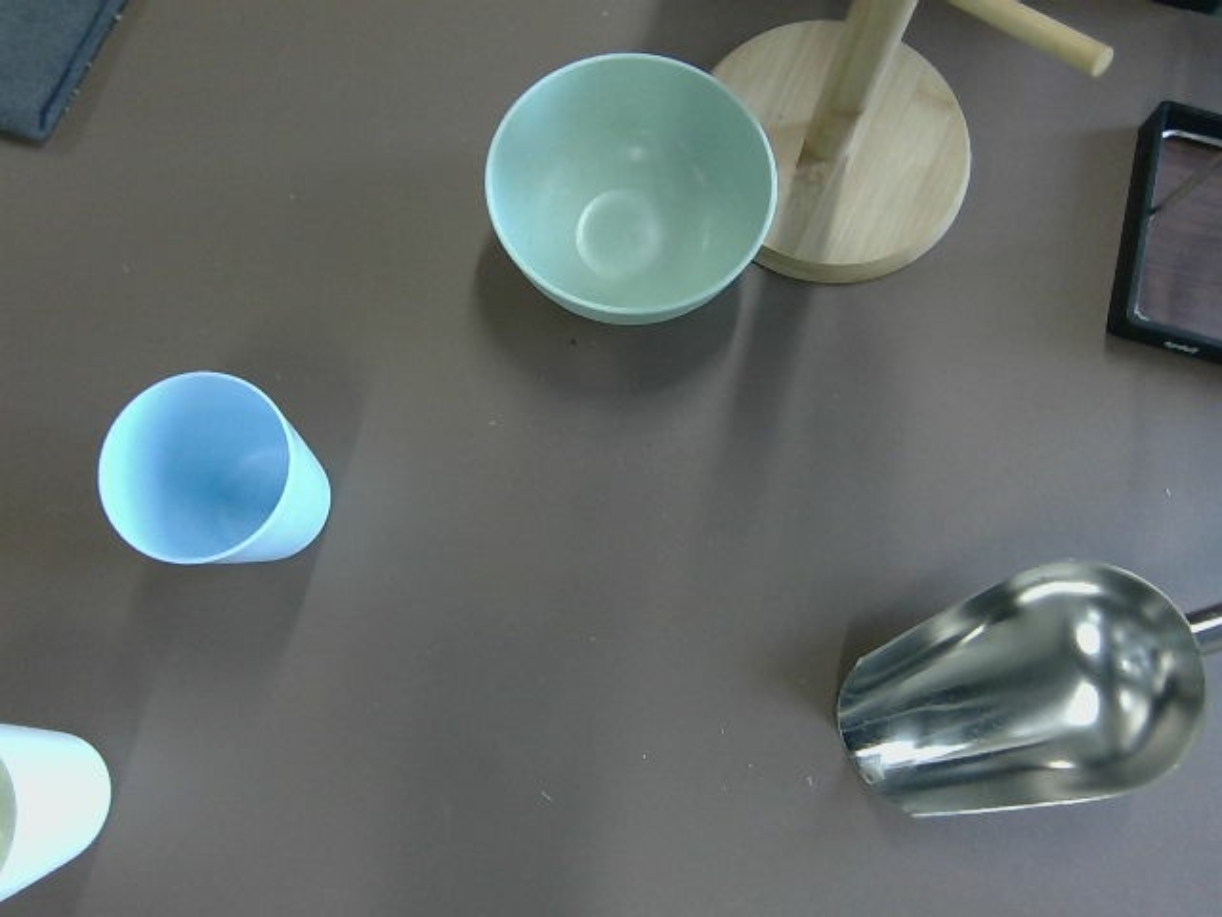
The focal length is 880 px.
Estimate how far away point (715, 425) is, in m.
0.438
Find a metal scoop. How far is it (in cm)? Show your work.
Location: (1024, 688)
Edges: (1018, 574), (1044, 804)
Apparent span = sqrt((1044 - 1018)**2 + (804 - 574)**2) = 231 px
Physical span ~ 9.8 cm
Distance = focal length * physical span / apparent span = 880 * 9.8 / 231 = 37.3 cm
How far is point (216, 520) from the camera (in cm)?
42.0
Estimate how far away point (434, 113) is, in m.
0.480
